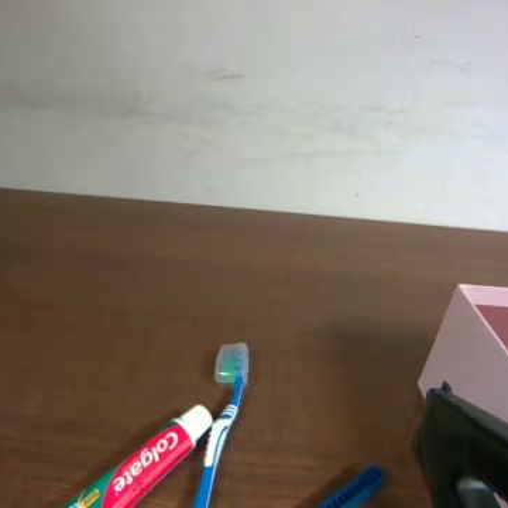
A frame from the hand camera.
Is the blue comb at pixel <364, 484> at a distance of less than 100 mm from the tips of the gripper fingers? (Y/N)
N

Tell me how to nudge the arm so it's aiming right at the toothpaste tube. A rough figure will do. Tell me briefly.
36 mm left and 148 mm down.

Relative to my fingertips, how far to the side is the toothbrush at pixel <233, 360>? A rough figure will do. Reply in plain English.
24 mm right to line up with the toothbrush at pixel <233, 360>.

Forward distance along the approach axis, fingertips to the toothbrush at pixel <233, 360>? A rough figure will do. Tell me briefly.
Roughly 206 mm.

Report the distance the toothpaste tube lies ahead of the fingertips along the gripper's heading. A rough figure will do. Tell me briefly.
Around 104 mm forward.

